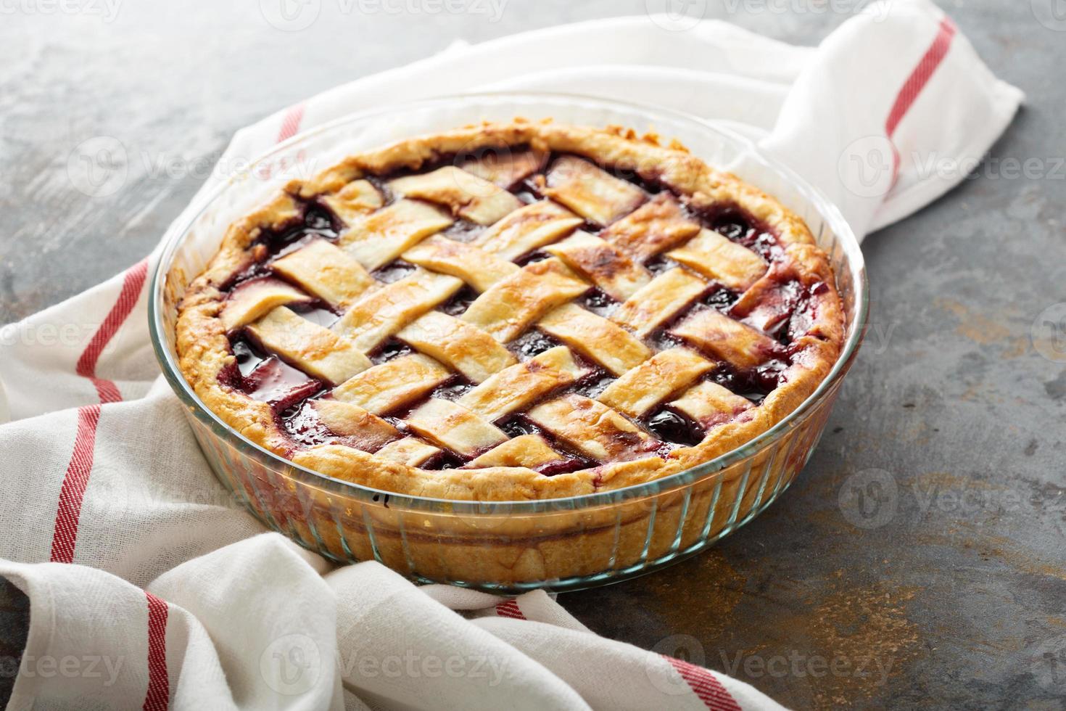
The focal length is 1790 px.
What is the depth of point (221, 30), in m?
0.975
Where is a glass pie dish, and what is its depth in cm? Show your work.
Position in the image: (506, 524)
Endpoints: (160, 359), (826, 413)
Apparent size = sqrt((826 - 160)^2 + (413 - 359)^2) = 668 px
Physical size: about 23.6 cm
Depth = focal length * physical size / apparent size = 1790 * 23.6 / 668 = 63.2 cm
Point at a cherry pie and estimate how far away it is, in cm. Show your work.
Position in the image: (508, 317)
Endpoints: (178, 327), (839, 301)
Apparent size = sqrt((839 - 178)^2 + (327 - 301)^2) = 662 px
Physical size: about 25.6 cm
Depth = focal length * physical size / apparent size = 1790 * 25.6 / 662 = 69.2 cm
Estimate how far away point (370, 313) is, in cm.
69.2
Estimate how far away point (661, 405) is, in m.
0.656
